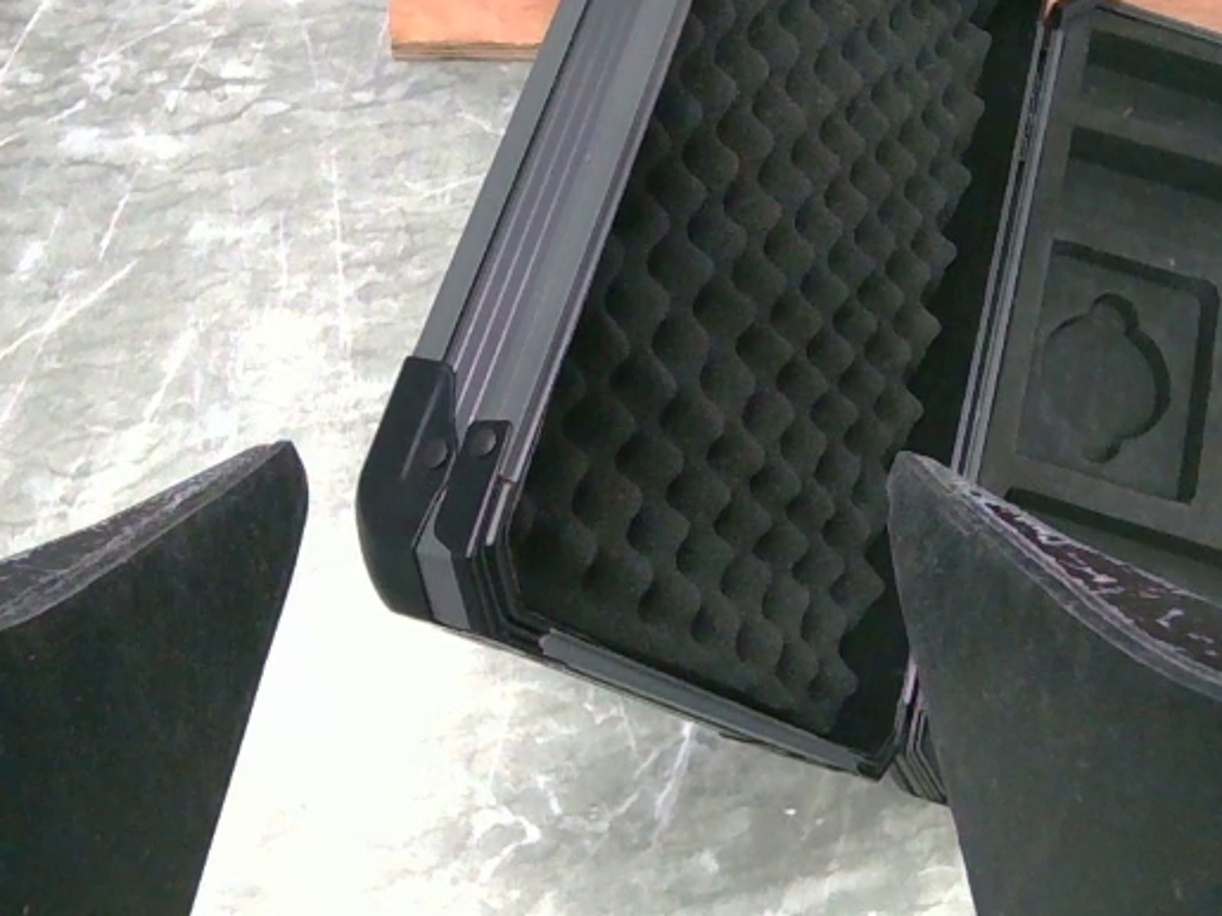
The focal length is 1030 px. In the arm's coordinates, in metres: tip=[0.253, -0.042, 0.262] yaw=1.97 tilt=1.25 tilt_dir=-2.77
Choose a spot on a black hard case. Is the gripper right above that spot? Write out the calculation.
Black hard case: at (1204, 340)
Going straight down, the gripper lands at: (567, 568)
Error right in the image ≈ 0.245 m
Error up in the image ≈ 0.109 m
Image right, in the arm's axes = (cos(yaw), sin(yaw)) = (cos(1.97), sin(1.97)) = (-0.389, 0.921)
Image up, in the arm's axes = (-sin(yaw), cos(yaw)) = (-0.921, -0.389)
Move = error right × image right + error up × image up = 0.245 × (-0.389, 0.921) + 0.109 × (-0.921, -0.389) = (-0.196, 0.183) m
New position = tip + move = (0.253, -0.042) + (-0.196, 0.183) = (0.057, 0.141) m
Distance to move = √((-0.196)² + 0.183²) = 0.268 m
Lined up (within 0.02 m)? 0.268 ≥ 0.02, so no
